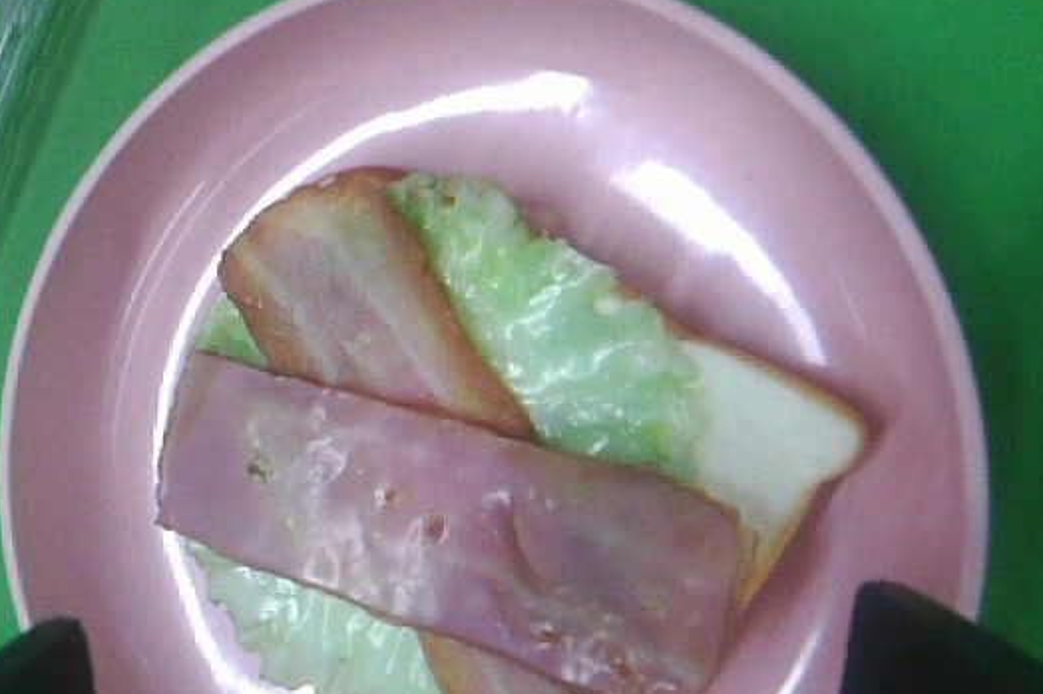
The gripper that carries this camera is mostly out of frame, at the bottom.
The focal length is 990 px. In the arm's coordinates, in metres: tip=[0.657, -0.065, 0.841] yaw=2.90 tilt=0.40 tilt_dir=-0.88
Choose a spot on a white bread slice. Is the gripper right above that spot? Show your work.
White bread slice: at (779, 432)
Where the gripper would land: (561, 539)
Gap right in the image ≈ 0.037 m
Gap up in the image ≈ 0.020 m
Image right, in the arm's axes = (cos(yaw), sin(yaw)) = (cos(2.90), sin(2.90)) = (-0.971, 0.239)
Image up, in the arm's axes = (-sin(yaw), cos(yaw)) = (-0.239, -0.971)
Move = gap right × image right + gap up × image up = 0.037 × (-0.971, 0.239) + 0.020 × (-0.239, -0.971) = (-0.041, -0.011) m
Target = tip + move = (0.657, -0.065) + (-0.041, -0.011) = (0.616, -0.076) m
Distance to move = √((-0.041)² + (-0.011)²) = 0.042 m
Lined up (within 0.02 m)? 0.042 ≥ 0.02, so no
